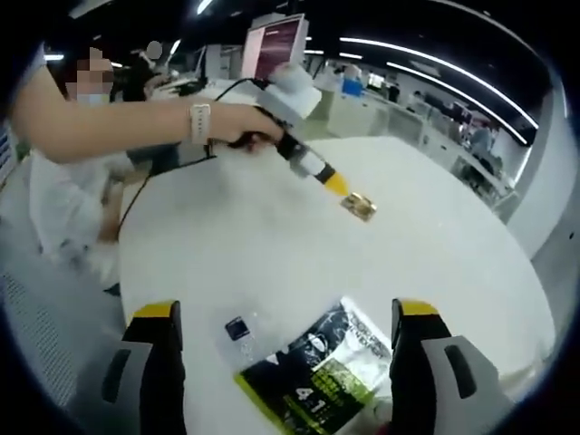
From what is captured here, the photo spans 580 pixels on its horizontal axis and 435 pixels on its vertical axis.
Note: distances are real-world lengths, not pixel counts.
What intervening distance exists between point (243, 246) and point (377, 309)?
200 millimetres

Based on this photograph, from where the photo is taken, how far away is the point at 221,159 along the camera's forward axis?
1.404 feet

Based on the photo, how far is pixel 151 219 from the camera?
0.267m

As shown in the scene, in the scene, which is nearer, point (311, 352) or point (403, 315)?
point (403, 315)

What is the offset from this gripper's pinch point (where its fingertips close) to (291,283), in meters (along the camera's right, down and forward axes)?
(-0.006, 0.024, 0.099)

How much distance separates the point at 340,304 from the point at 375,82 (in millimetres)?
5716

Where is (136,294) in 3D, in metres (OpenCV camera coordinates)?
(-0.193, 0.098, 0.175)

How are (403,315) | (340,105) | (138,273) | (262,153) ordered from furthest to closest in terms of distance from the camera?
(340,105)
(262,153)
(138,273)
(403,315)

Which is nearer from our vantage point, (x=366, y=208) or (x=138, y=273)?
(x=138, y=273)

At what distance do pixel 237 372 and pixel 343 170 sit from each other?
1.489 ft

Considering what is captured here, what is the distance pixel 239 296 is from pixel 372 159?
0.539m

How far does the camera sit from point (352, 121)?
2.283 meters

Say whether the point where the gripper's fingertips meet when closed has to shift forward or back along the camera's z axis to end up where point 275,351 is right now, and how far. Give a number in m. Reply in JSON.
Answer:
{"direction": "forward", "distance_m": 0.035}

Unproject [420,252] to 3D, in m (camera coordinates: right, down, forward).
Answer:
(0.244, 0.062, 0.284)

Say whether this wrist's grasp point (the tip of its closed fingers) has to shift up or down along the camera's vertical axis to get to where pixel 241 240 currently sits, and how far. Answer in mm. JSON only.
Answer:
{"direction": "up", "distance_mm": 24}

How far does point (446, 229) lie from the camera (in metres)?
0.343

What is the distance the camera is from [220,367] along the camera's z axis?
142mm

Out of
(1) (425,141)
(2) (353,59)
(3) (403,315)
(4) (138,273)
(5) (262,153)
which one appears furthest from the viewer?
(2) (353,59)

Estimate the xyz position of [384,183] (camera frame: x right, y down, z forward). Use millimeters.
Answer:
(249, -89, 440)

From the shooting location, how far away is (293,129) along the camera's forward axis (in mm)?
224

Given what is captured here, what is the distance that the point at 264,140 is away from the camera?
25.1cm

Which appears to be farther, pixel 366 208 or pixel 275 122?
pixel 366 208

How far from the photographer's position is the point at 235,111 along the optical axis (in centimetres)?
19.9

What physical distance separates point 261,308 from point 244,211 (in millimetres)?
162

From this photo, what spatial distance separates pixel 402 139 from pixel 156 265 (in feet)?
6.494

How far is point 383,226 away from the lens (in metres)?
0.323

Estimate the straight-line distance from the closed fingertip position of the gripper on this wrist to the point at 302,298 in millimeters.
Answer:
94
